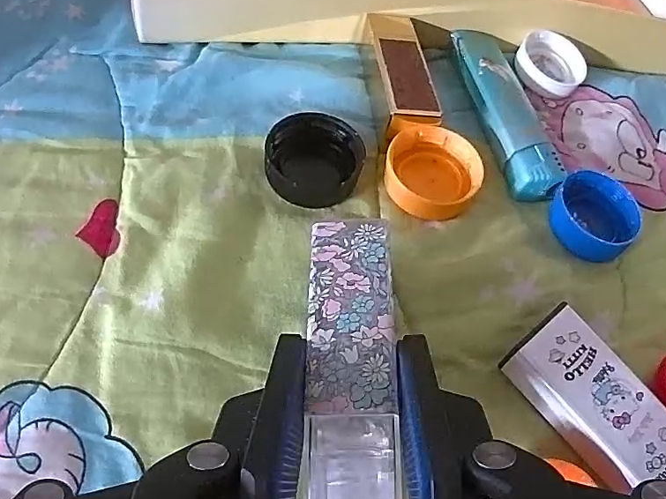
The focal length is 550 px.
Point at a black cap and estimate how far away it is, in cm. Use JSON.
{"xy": [314, 157], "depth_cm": 16.6}
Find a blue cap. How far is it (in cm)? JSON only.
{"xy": [594, 216], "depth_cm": 17.1}
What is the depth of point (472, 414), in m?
0.094
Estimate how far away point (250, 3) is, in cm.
19.6
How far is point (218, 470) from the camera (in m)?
0.075
